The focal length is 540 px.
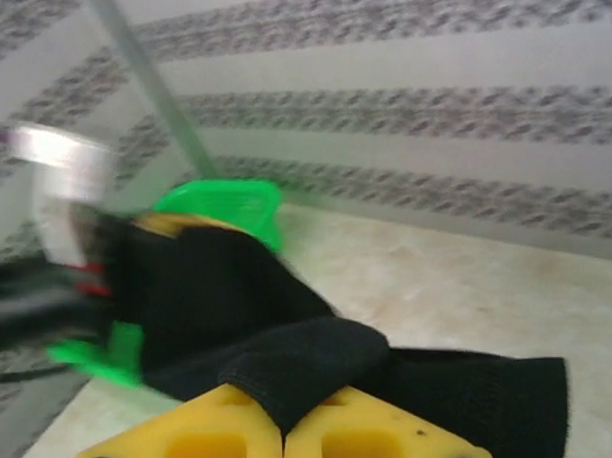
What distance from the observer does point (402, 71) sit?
609 millimetres

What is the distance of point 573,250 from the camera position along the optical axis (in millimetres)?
663

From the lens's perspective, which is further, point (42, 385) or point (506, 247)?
point (42, 385)

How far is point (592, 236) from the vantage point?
0.631 meters

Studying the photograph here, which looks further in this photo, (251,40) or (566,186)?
(251,40)

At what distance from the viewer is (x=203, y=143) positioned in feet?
3.198

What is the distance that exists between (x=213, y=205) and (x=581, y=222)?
1.933 ft

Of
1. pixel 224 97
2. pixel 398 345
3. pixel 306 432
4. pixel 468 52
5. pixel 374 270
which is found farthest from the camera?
pixel 224 97

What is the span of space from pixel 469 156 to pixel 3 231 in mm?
652

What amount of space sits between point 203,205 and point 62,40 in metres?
0.358

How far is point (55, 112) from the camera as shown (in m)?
0.784

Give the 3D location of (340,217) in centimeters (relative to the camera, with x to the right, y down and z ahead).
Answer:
(5.5, -2.0, 88.4)

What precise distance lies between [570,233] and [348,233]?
320 millimetres

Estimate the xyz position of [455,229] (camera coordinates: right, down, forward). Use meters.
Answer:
(0.208, 0.000, 0.758)

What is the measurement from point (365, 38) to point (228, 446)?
58.9 cm

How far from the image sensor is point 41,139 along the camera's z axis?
0.949 feet

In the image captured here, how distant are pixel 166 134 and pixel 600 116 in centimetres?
68.2

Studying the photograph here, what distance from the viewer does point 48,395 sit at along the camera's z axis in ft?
2.790

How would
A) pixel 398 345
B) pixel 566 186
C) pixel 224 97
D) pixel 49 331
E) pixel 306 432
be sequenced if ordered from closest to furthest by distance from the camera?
pixel 306 432, pixel 49 331, pixel 566 186, pixel 398 345, pixel 224 97

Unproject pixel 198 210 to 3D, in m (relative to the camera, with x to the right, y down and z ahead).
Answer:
(-0.197, -0.034, 0.971)

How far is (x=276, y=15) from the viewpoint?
0.650 meters

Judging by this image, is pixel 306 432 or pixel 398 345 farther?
pixel 398 345

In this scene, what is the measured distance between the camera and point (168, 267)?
0.976ft
